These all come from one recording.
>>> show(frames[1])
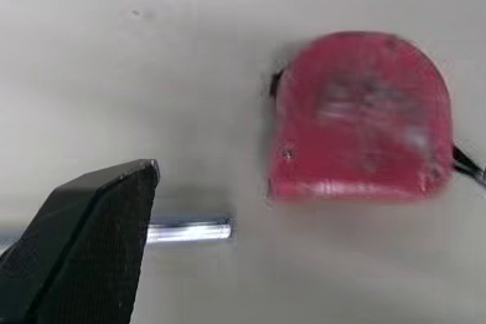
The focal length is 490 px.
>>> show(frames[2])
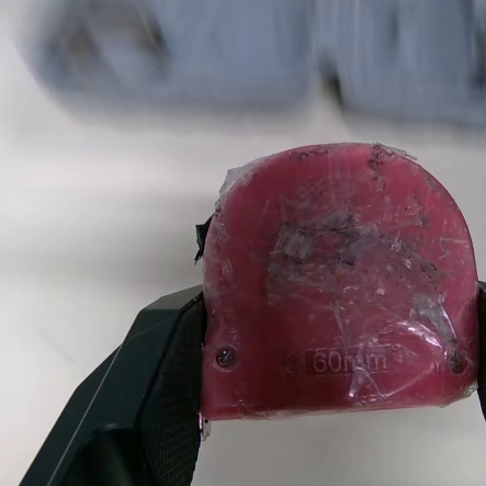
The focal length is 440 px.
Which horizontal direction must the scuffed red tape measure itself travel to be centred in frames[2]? Left
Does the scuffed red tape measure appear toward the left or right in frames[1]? Right
